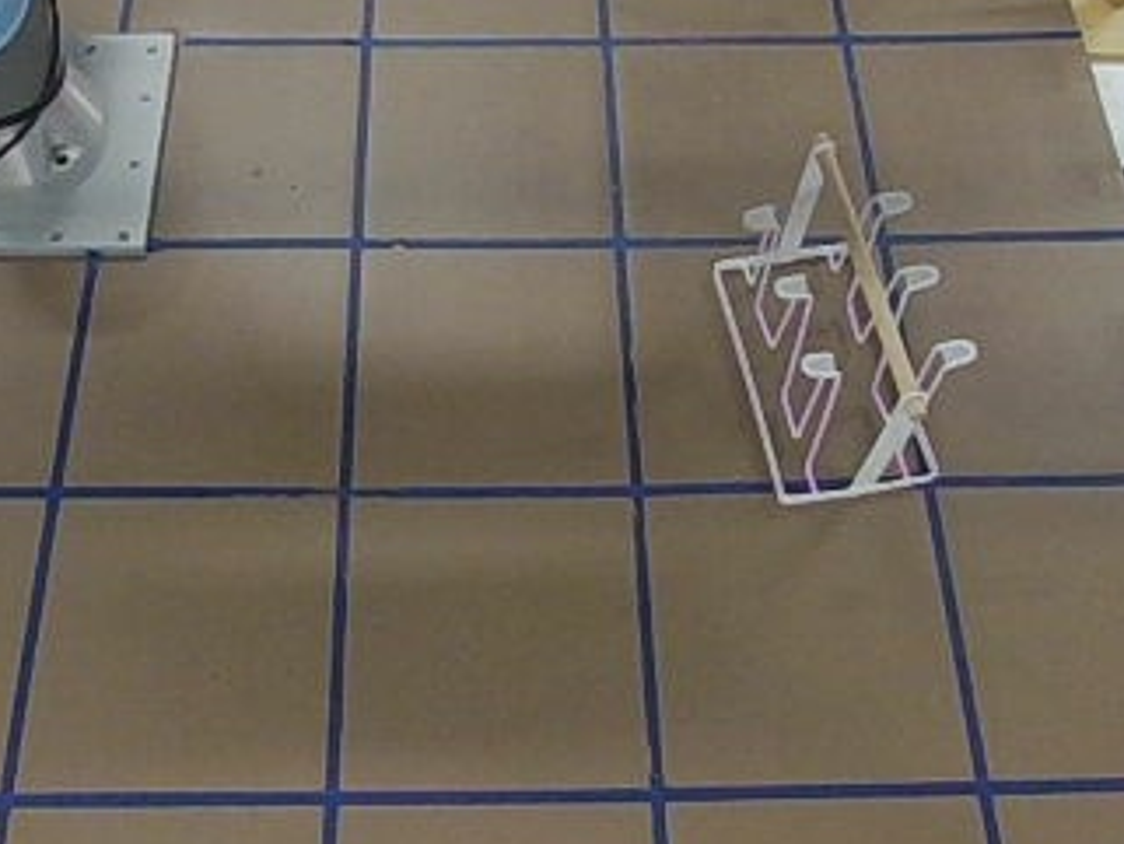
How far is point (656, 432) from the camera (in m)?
1.086
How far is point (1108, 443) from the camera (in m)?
1.079
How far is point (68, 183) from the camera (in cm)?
119.3
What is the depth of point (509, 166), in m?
1.222
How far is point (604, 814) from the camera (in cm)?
93.9
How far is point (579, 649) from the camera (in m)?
0.999
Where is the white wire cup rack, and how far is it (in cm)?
(817, 302), 114.5 cm
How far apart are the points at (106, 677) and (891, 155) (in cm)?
83.5
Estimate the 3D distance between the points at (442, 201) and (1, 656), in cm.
54.1
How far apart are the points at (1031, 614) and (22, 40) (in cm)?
93.3
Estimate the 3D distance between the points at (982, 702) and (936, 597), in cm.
8.4
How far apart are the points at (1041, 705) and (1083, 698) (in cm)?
3.3
